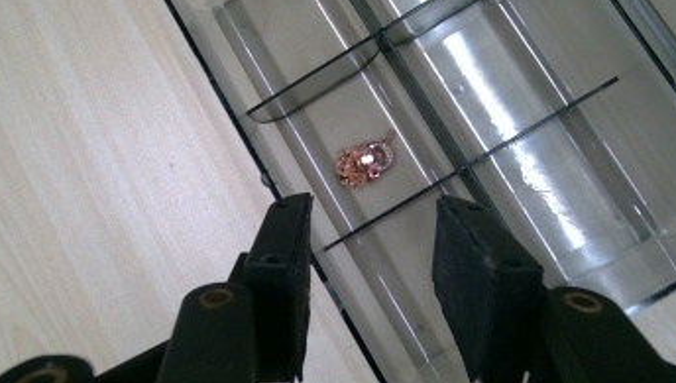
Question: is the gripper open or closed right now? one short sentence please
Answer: the gripper is open, with a clear gap between its fingers.

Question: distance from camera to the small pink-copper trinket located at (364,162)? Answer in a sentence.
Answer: I'd estimate 0.180 metres.

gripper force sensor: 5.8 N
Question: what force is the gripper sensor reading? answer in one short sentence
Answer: the gripper force sensor reads 5.8 N.

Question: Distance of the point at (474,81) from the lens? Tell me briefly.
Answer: Approximately 0.178 metres.

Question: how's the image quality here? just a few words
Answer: a bit soft and grainy, with some glare

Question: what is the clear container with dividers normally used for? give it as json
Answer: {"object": "clear divided container", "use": "storing and sorting small items"}

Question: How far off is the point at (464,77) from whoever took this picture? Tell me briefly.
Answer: Approximately 0.179 metres.

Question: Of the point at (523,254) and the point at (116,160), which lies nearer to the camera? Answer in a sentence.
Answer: The nearer one is the point at (523,254).

